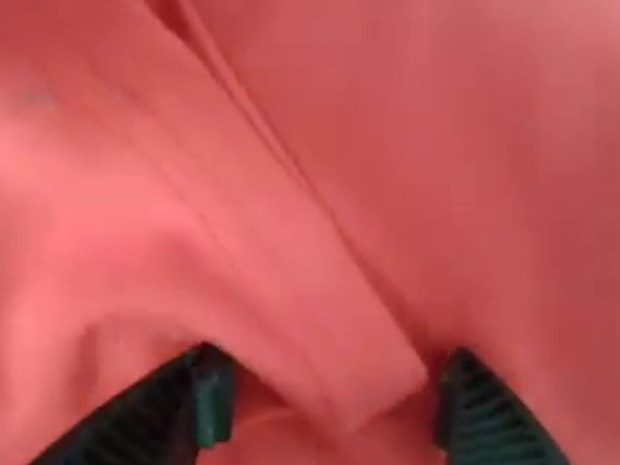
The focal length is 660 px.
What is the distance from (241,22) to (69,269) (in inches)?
2.14

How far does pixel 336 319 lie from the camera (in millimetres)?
122

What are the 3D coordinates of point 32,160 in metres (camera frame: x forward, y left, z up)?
(0.116, 0.049, 0.013)

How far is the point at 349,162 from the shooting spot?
0.390 ft

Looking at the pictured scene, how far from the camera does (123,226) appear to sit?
119mm

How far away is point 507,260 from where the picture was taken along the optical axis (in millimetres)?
122

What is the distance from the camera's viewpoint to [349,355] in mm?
122

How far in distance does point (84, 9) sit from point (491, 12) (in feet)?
0.225

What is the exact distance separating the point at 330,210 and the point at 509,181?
32mm

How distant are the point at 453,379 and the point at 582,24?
0.063 m

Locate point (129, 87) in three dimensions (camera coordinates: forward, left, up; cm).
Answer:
(11.6, 3.2, 2.5)

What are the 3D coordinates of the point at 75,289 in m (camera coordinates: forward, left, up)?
(0.121, 0.044, -0.011)

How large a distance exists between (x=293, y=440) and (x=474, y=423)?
38 mm

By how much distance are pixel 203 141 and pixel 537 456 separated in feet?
0.243

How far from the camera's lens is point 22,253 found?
12.0 centimetres

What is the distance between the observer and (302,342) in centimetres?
12.1

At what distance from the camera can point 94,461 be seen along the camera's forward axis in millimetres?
93

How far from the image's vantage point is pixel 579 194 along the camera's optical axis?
4.70 inches
